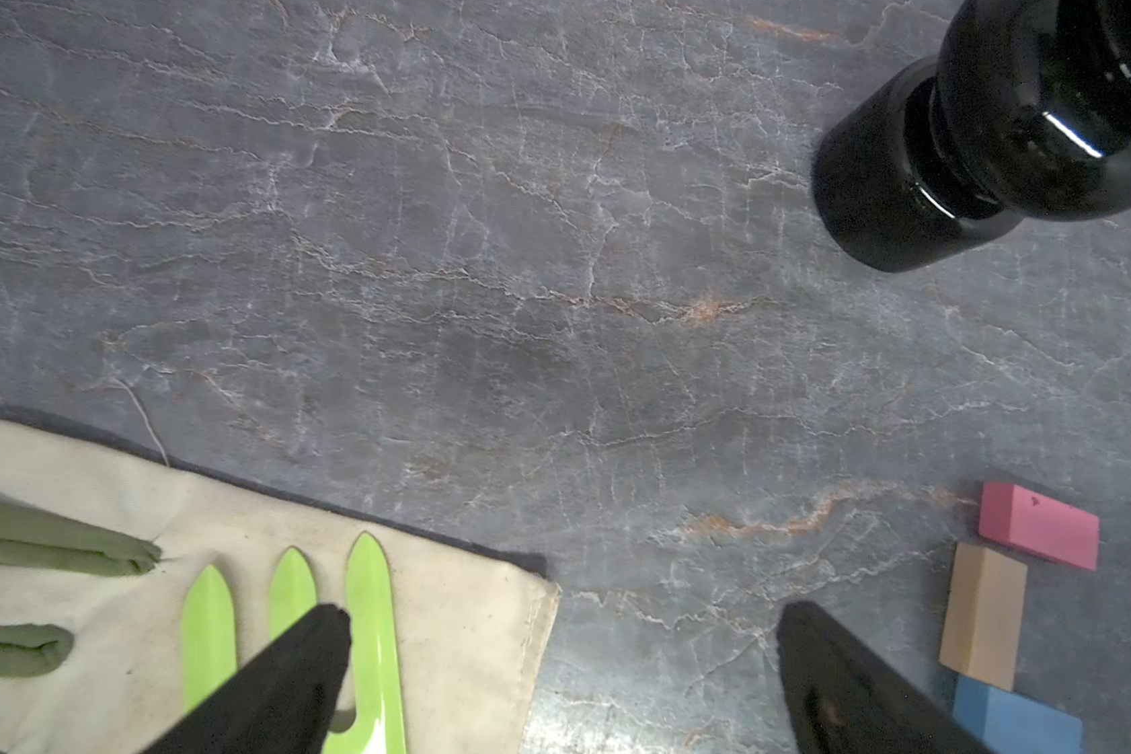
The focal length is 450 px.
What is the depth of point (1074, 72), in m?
0.156
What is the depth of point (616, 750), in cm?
19.6
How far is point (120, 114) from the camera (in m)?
0.190
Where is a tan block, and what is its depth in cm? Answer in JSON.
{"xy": [982, 617], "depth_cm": 22.3}
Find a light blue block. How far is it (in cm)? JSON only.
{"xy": [1019, 724], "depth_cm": 21.9}
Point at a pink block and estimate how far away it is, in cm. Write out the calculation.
Pixel: (1039, 524)
Edge pixels: (1030, 555), (1047, 496)
Size in the image = √((1047 − 1030)² + (555 − 496)²) = 61 px
Physical size ≈ 3.0 cm
Depth = focal length × physical size ÷ size in the image = 450 × 3.0 ÷ 61 = 22.1 cm
